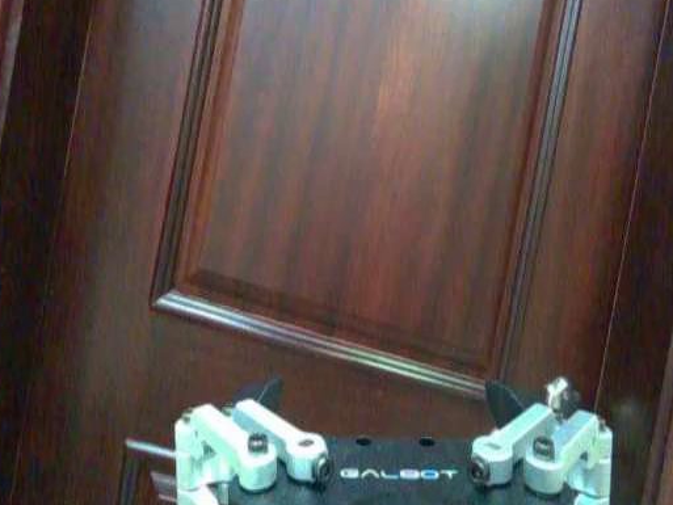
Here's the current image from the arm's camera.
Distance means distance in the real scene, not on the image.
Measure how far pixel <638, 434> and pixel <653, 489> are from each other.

about 4.2 centimeters

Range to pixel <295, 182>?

about 49.4 centimeters

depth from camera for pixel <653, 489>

about 40.9 centimeters

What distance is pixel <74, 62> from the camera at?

about 45.8 centimeters

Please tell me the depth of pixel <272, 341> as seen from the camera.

about 49.1 centimeters

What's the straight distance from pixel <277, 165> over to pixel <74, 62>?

about 22.1 centimeters

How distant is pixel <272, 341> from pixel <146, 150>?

about 21.1 centimeters

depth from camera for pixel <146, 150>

about 48.4 centimeters

